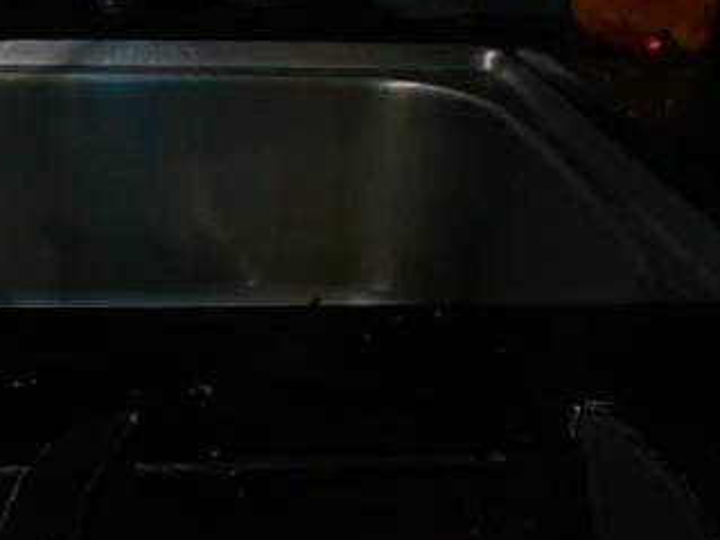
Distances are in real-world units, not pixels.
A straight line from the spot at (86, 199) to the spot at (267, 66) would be 160 mm long.
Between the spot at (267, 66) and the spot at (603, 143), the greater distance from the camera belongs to the spot at (267, 66).
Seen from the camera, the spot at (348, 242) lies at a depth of 686 mm.
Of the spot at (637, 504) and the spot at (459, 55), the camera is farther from the spot at (459, 55).
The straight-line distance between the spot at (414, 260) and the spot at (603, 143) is 208 mm.
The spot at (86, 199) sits 649 mm from the camera.
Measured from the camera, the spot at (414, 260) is 668 mm away.
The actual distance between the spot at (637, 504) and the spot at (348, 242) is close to 592 mm.
